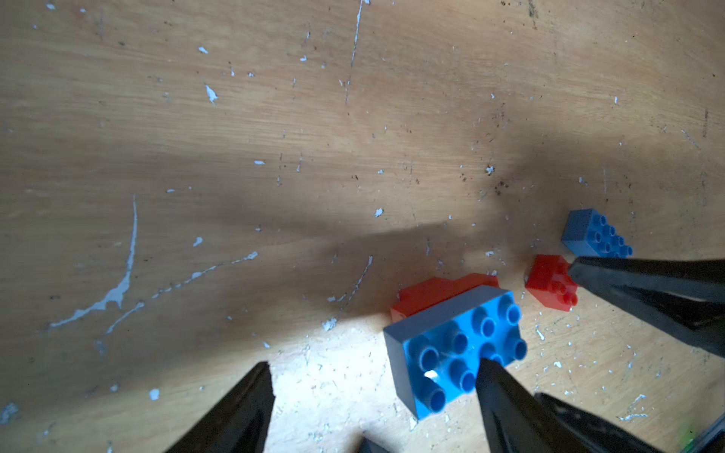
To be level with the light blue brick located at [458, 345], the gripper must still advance 1.6 centimeters.
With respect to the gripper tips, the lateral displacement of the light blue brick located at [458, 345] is 3.9 centimeters right.
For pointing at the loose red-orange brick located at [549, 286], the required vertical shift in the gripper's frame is down.
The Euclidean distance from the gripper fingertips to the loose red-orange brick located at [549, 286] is 17.2 centimeters.
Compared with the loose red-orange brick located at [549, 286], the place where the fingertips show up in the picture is lower.
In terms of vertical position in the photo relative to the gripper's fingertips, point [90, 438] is further down.
